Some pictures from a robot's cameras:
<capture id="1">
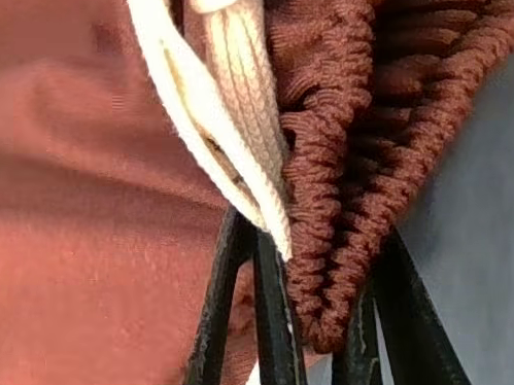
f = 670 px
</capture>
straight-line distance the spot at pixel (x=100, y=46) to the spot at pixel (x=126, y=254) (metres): 0.049
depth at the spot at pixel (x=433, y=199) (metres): 0.131
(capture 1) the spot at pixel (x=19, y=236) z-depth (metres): 0.164
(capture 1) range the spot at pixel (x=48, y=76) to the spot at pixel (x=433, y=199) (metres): 0.091
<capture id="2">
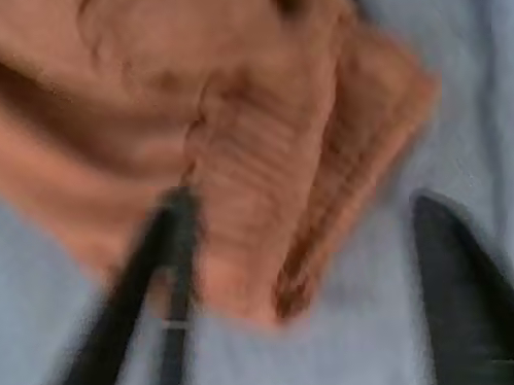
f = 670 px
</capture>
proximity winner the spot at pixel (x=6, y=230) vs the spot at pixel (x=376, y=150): spot at pixel (x=376, y=150)
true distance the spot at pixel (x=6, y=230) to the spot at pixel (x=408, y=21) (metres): 0.194
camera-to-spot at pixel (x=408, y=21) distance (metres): 0.228
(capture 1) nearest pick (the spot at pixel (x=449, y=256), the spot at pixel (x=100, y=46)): spot at pixel (x=449, y=256)
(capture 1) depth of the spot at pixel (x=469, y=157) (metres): 0.125
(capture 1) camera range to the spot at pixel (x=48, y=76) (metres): 0.155
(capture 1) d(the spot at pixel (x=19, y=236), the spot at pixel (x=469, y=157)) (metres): 0.107
